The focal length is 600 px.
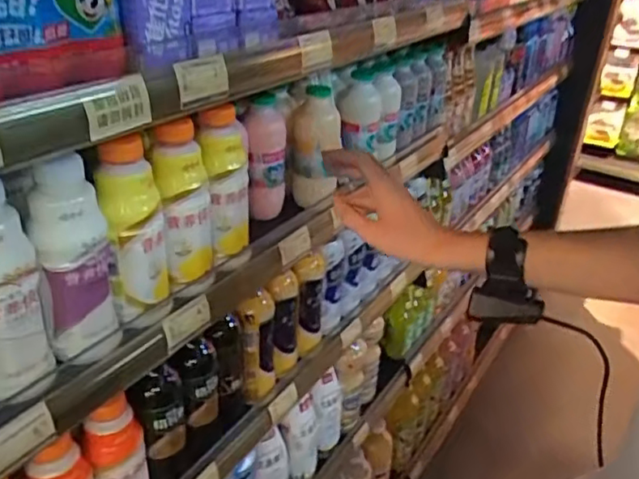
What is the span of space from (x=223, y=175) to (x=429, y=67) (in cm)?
55.6

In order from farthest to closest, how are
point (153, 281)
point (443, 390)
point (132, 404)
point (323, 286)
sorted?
point (443, 390)
point (323, 286)
point (132, 404)
point (153, 281)

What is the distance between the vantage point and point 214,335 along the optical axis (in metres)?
0.781

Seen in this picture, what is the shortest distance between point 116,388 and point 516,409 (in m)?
1.553

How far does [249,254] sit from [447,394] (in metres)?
1.253

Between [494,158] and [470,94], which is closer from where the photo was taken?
[470,94]

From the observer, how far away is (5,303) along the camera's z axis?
1.550 ft

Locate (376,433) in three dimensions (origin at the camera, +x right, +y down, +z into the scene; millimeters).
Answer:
(134, 459, 1425)

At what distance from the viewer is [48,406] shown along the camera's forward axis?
1.692ft

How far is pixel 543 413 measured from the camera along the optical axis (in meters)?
1.853

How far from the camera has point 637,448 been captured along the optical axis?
434mm

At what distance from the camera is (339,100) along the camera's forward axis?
0.911 m

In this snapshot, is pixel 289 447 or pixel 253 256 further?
pixel 289 447

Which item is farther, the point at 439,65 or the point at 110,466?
the point at 439,65

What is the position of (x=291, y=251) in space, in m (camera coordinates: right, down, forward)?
(-0.037, 0.016, 0.796)

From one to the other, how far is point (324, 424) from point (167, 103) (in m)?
0.809

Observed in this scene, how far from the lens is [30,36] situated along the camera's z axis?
1.392 ft

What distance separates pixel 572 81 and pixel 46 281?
199.6 centimetres

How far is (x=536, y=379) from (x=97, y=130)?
5.776 feet

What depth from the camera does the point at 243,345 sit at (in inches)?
32.31

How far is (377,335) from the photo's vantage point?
4.218 feet

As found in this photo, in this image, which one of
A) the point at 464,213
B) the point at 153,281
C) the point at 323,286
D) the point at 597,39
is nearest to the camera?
the point at 153,281

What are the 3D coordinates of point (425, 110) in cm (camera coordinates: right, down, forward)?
(19.0, -23.2, 108.1)
